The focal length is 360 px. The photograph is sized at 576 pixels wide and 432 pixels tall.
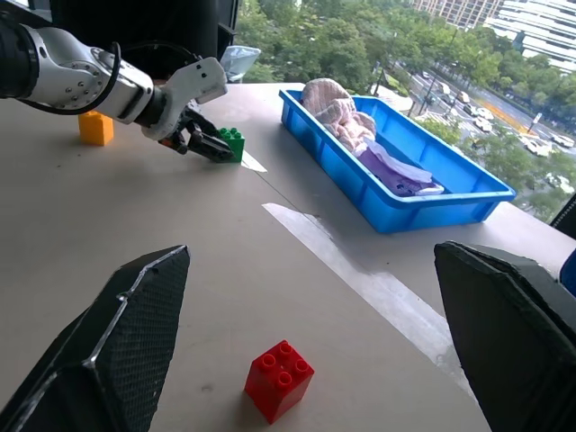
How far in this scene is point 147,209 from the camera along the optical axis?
14.71 inches

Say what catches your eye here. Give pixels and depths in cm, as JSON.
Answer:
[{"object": "yellow brick", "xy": [95, 127], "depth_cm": 43.9}, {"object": "red brick", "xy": [278, 379], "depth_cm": 21.7}]

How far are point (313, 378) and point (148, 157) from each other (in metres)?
0.337

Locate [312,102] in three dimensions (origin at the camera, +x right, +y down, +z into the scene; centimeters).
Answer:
(4.9, -19.7, 61.7)

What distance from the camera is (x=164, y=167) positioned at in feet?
1.454

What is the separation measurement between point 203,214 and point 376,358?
0.728 ft

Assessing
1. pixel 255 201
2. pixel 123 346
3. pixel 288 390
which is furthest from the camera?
pixel 255 201

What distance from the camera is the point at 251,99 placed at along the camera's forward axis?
694mm

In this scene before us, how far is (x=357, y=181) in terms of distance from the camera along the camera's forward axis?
0.450 m

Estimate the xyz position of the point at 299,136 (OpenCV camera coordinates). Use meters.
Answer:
(0.024, -0.129, 0.582)

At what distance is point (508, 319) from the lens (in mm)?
67

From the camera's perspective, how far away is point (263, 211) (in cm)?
41.5

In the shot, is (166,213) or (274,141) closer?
(166,213)

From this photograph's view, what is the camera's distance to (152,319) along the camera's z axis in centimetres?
7.5

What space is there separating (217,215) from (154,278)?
0.316m

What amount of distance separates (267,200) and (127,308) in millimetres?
371

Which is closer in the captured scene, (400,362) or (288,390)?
(288,390)

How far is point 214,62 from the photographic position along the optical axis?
1.345ft
